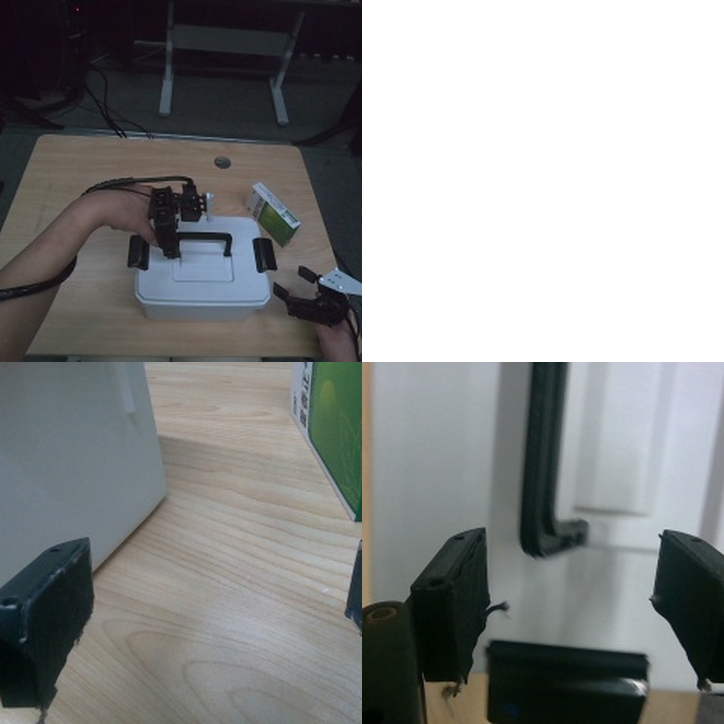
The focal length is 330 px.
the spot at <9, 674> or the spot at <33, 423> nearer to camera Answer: The closer one is the spot at <9, 674>.
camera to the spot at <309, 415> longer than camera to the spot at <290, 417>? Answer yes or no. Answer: No.
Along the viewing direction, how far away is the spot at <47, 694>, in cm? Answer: About 7.2cm from the camera.
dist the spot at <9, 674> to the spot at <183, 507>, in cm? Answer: About 15.2cm, straight-line.
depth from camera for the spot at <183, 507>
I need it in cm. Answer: Somewhere near 20.7cm.
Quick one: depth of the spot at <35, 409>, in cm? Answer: The depth is 11.9cm.
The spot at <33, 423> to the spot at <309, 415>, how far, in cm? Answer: Estimated: 18.0cm.
